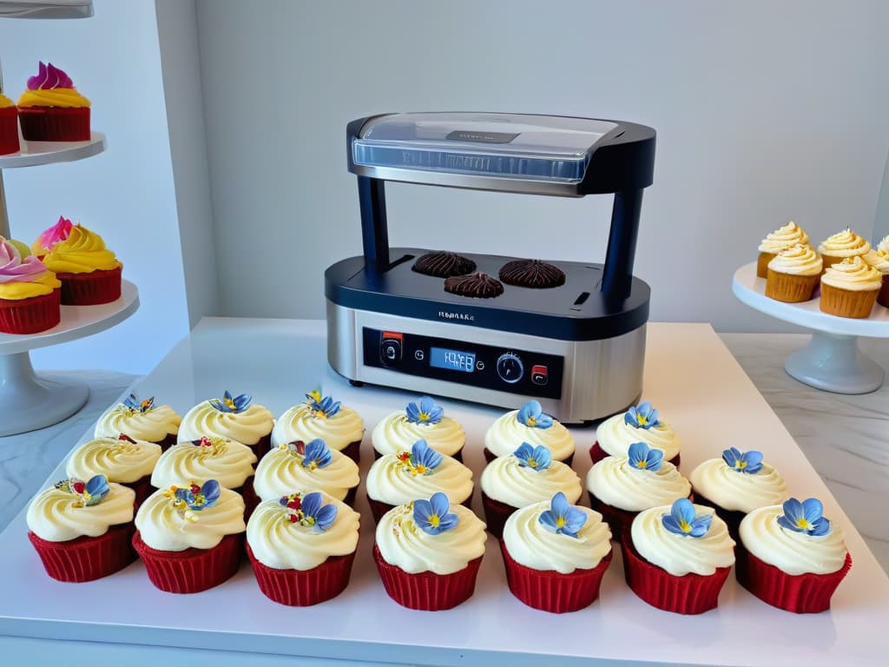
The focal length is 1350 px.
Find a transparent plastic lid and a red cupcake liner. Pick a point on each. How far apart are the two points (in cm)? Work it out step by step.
Transparent plastic lid: at (482, 145), depth ≈ 101.2 cm
Red cupcake liner: at (788, 584), depth ≈ 82.4 cm
Difference across the image ≈ 34.6 cm
Depth difference = 101.2 - 82.4 = 18.8 cm
Distance = sqrt(difference across the image^2 + depth difference^2) = sqrt(34.6^2 + 18.8^2) = 39.4 cm
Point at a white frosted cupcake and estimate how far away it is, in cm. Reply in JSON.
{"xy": [556, 555], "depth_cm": 81.7}
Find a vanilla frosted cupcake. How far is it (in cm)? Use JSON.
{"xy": [302, 547], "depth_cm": 82.3}
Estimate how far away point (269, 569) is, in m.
0.825
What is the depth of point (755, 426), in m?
1.074
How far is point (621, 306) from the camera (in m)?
1.038
